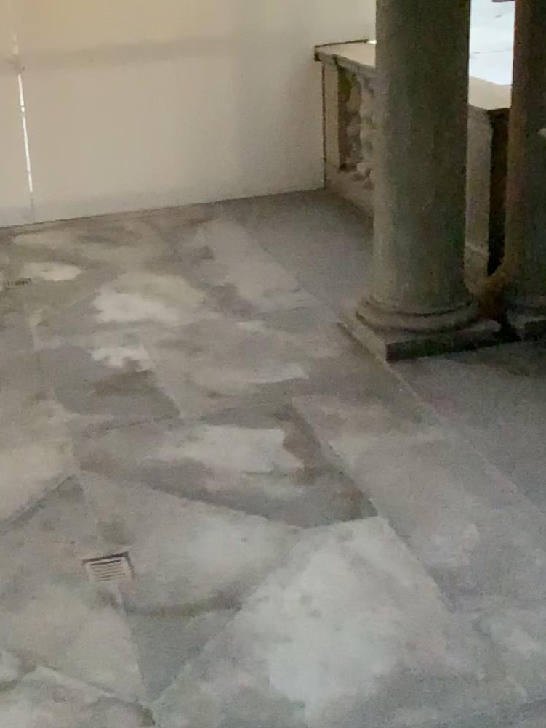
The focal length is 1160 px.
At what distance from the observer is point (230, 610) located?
3.67 m

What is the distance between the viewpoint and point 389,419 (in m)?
4.82

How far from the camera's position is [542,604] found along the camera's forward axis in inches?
144

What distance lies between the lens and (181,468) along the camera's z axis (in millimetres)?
4511

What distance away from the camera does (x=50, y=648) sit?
3.50 metres

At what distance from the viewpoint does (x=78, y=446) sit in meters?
4.69

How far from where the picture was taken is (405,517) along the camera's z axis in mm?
4121

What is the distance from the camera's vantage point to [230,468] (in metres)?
4.50
